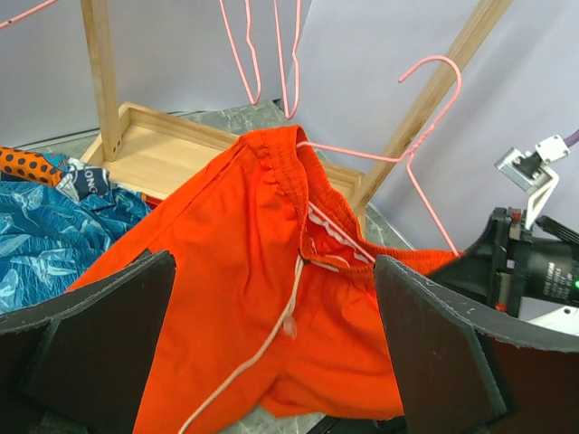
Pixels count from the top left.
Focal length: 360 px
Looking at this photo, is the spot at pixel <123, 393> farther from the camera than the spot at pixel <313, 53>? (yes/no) No
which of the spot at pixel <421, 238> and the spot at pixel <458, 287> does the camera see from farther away The spot at pixel <421, 238>
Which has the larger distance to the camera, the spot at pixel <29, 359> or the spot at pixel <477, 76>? The spot at pixel <477, 76>
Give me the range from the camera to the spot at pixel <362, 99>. 82.7 centimetres
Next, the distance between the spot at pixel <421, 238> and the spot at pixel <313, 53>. 53.0 centimetres
